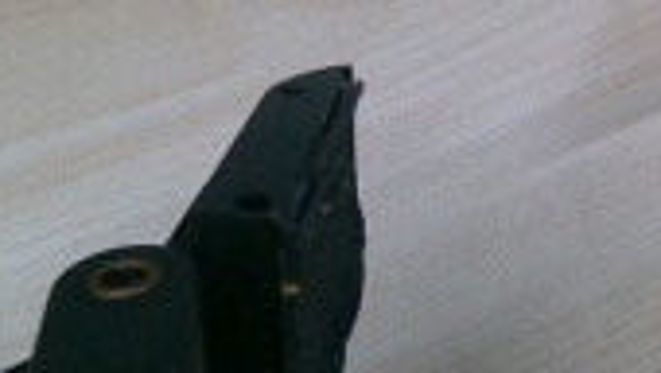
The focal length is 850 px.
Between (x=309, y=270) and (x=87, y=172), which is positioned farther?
(x=87, y=172)

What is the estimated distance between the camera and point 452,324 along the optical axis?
0.145 m

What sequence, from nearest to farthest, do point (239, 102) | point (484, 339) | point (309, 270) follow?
point (309, 270) → point (484, 339) → point (239, 102)

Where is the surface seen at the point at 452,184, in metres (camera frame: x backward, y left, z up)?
(-0.156, -0.023, 0.000)

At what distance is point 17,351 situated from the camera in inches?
5.91

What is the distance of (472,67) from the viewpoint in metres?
0.167

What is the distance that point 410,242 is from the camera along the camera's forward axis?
0.499 feet

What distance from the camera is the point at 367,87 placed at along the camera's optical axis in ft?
0.547

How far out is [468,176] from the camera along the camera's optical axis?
0.514 ft

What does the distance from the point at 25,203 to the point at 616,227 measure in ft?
0.348

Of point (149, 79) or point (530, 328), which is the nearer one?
point (530, 328)

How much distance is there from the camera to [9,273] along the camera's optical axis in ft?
0.511

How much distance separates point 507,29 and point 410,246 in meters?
0.052

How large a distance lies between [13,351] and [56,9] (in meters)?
0.070

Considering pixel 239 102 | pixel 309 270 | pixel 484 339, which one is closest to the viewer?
pixel 309 270

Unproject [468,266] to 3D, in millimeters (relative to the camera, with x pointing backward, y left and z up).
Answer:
(-149, -25, -14)

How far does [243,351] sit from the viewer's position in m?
0.079

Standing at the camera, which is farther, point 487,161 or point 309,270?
point 487,161

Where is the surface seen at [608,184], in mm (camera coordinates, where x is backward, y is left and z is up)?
(-154, -52, 0)

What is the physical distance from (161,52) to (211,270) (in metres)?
0.105

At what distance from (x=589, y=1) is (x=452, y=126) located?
43 millimetres

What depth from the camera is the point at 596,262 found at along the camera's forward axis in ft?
0.484
